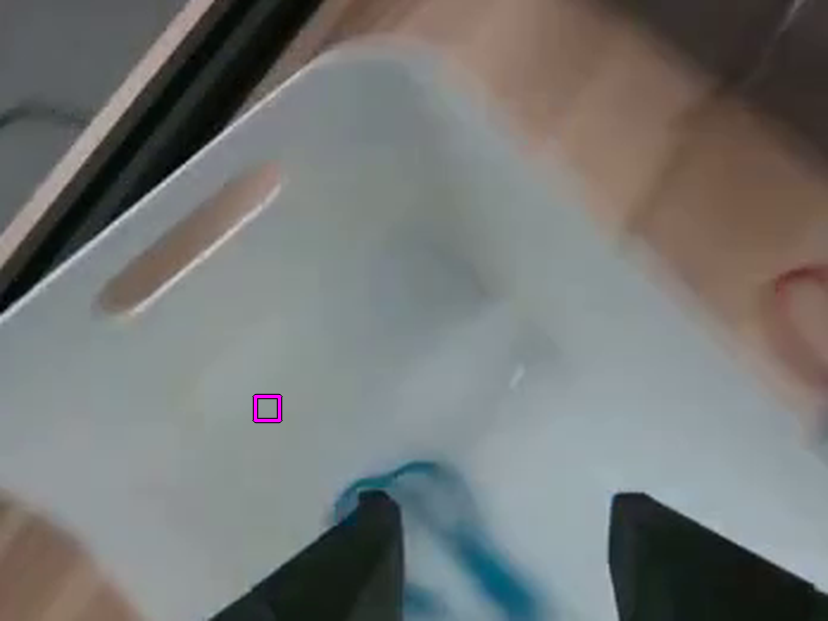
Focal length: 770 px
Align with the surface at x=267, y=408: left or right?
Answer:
Left
